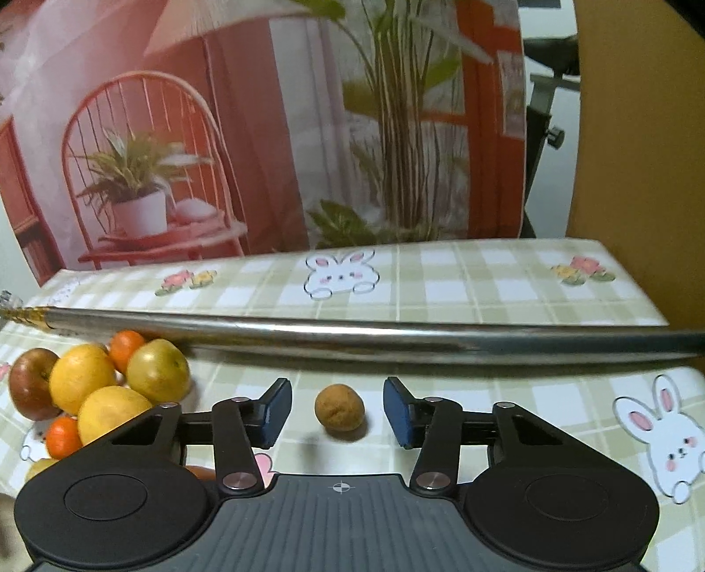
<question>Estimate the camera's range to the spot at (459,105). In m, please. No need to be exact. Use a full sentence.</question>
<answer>The camera sees the spot at (459,105) at a depth of 0.41 m.</answer>
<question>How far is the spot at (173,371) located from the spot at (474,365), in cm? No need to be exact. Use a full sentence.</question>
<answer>The 3D distance between the spot at (173,371) and the spot at (474,365) comes to 20 cm.</answer>
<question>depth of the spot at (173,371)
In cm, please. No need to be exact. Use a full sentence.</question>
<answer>The range from the camera to the spot at (173,371) is 20 cm.</answer>
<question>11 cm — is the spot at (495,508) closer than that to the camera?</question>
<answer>yes</answer>
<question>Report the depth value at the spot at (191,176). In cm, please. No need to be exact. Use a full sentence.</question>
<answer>Relative to the camera, the spot at (191,176) sits at a depth of 52 cm.</answer>
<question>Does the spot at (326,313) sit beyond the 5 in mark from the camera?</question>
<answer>yes</answer>
